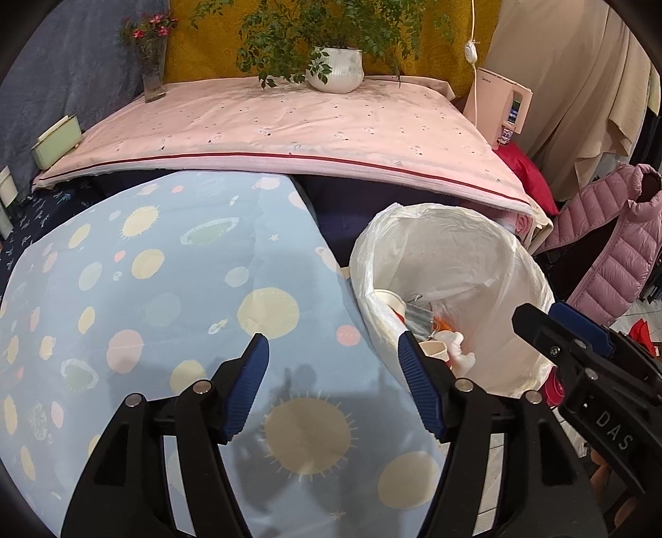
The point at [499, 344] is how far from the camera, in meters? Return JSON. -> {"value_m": 0.287}
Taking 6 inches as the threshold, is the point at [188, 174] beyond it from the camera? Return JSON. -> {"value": true}
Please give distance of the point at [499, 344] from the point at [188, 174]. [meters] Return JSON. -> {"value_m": 0.536}
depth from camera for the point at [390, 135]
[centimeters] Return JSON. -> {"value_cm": 39.7}
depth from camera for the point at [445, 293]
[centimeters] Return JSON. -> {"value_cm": 39.7}
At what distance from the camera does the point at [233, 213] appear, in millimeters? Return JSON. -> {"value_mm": 289}
